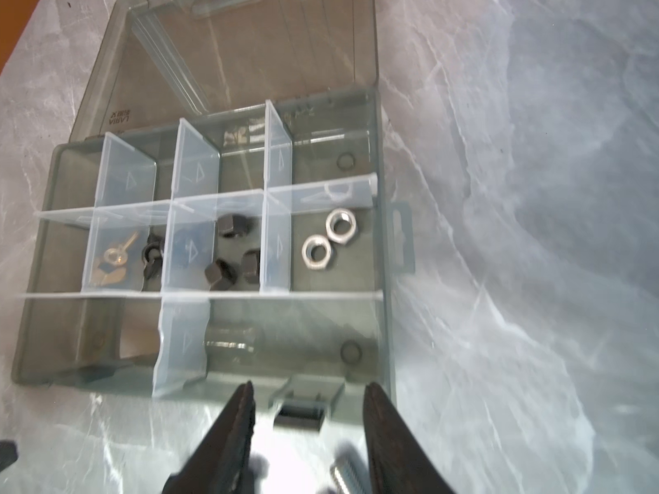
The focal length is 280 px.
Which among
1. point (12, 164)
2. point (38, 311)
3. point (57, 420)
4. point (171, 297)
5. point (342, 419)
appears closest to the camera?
point (342, 419)

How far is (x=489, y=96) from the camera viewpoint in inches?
8.66

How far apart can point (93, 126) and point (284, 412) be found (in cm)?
31.9

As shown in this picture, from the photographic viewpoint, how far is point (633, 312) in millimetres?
183

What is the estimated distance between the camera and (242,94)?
26.4 cm

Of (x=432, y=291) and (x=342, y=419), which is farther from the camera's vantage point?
(x=432, y=291)

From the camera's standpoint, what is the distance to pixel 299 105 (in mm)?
200

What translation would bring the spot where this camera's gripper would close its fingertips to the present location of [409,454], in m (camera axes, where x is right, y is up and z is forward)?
(0.027, 0.004, -0.029)

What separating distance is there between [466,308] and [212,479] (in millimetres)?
184

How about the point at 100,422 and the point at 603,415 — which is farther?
the point at 100,422

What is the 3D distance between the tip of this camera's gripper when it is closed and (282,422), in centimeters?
7.6

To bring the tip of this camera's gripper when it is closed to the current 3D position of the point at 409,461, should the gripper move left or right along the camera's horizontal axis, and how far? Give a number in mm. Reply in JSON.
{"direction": "right", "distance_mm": 26}

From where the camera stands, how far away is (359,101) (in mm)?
200

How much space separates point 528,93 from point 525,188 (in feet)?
0.23

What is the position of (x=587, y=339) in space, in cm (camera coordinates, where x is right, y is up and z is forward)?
(15.8, -5.3, 18.5)

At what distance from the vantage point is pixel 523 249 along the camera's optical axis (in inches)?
7.84

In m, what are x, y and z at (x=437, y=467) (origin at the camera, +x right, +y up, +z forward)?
(0.069, -0.133, 0.188)

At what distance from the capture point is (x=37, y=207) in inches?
11.71

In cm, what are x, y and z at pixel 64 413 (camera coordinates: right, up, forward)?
(-25.2, -14.8, 24.7)

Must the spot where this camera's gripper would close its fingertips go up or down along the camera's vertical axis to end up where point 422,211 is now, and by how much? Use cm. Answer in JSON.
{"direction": "up", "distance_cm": 7.4}

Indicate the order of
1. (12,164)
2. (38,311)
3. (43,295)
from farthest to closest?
(12,164) → (38,311) → (43,295)

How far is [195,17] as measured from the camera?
293 millimetres

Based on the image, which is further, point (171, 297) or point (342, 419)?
point (171, 297)

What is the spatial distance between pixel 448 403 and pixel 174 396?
18.0 cm

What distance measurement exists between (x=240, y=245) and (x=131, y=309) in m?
0.12

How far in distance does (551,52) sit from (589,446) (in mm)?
248

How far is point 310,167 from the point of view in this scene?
0.23 meters
